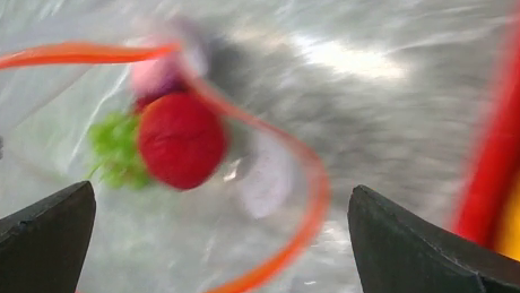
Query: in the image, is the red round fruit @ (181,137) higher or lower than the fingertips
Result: higher
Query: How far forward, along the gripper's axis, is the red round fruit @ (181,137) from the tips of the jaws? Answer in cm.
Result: 11.0 centimetres
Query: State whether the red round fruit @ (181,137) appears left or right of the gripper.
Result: left
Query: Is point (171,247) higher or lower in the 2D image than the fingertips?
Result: lower
